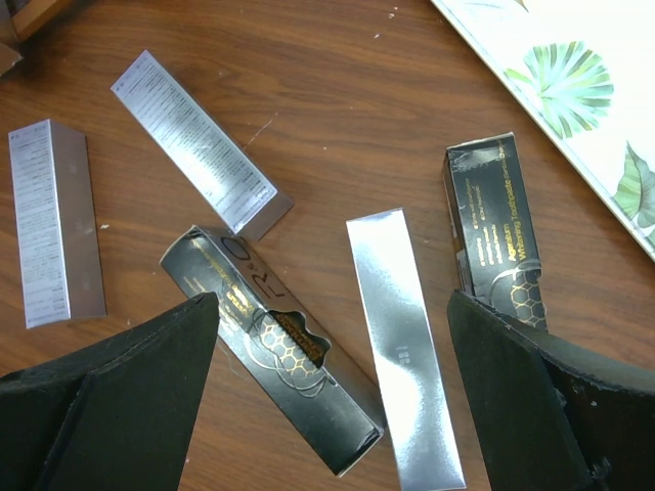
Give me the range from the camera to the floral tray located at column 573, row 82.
27cm

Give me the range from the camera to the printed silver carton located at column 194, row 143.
30cm

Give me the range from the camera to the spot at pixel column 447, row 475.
23cm

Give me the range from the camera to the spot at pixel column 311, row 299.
30cm

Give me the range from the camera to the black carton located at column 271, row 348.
26cm

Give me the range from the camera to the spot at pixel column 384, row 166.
30cm

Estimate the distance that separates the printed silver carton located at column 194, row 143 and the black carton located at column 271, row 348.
16cm

